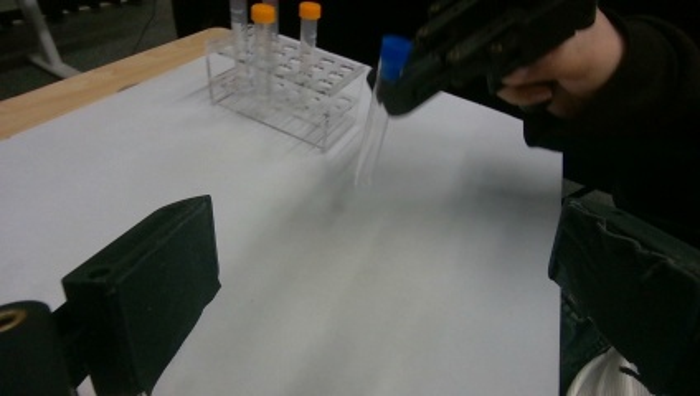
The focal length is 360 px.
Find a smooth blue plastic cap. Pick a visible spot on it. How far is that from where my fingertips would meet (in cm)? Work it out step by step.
Where the fingertips would meet: at (382, 219), depth ≈ 11.2 cm
Smooth blue plastic cap: at (397, 45), depth ≈ 19.9 cm
Ahead = object depth - fingertip depth = 19.9 - 11.2 = 8.7 cm
Right of the fingertips ≈ 1.6 cm
Down from the fingertips ≈ -9.2 cm
Straight-line distance = √(ahead² + right² + down²) = √(8.7² + 1.6² + (-9.2)²) = 12.8 cm
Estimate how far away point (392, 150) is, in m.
0.413
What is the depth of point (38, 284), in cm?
23.5
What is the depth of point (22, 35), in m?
1.645
